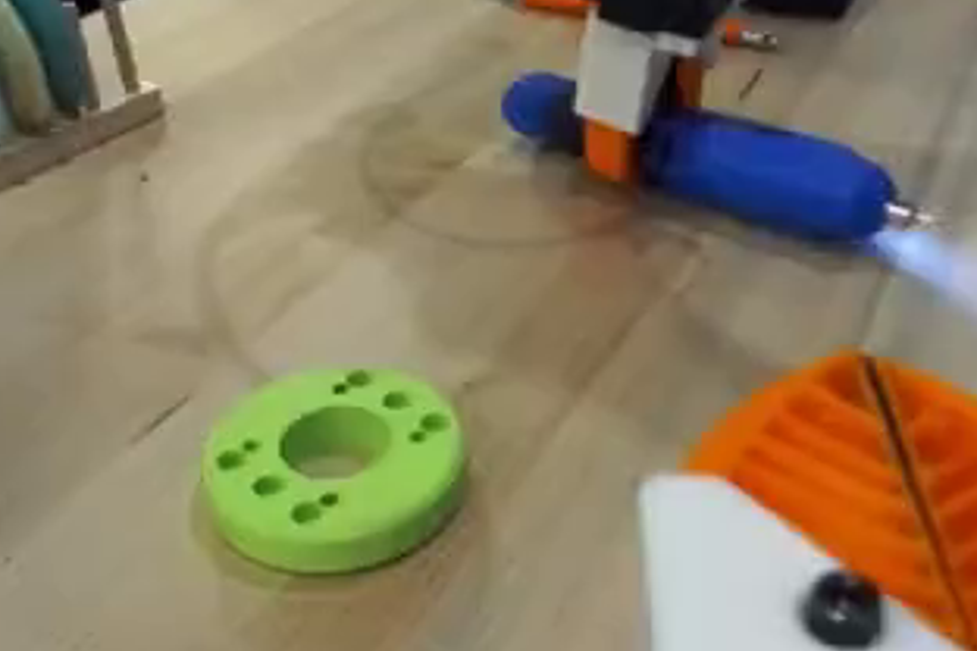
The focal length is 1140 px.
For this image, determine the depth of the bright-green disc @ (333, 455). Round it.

41 cm

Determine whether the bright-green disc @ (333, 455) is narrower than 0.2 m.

yes

